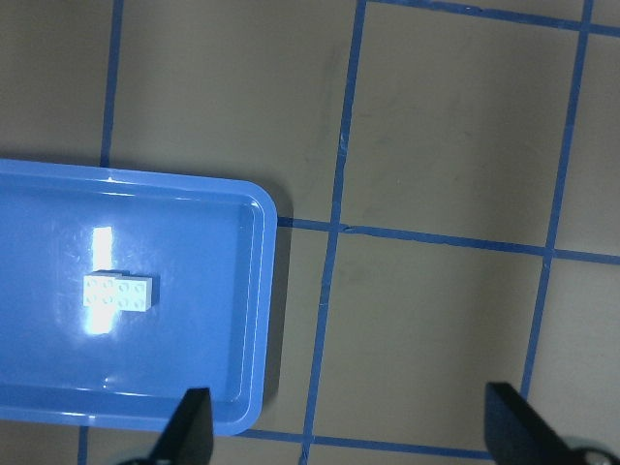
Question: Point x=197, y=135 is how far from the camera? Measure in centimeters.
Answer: About 46.5 centimeters.

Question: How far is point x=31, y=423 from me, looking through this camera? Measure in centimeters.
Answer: About 49.1 centimeters.

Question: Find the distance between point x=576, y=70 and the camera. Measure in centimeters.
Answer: About 47.2 centimeters.

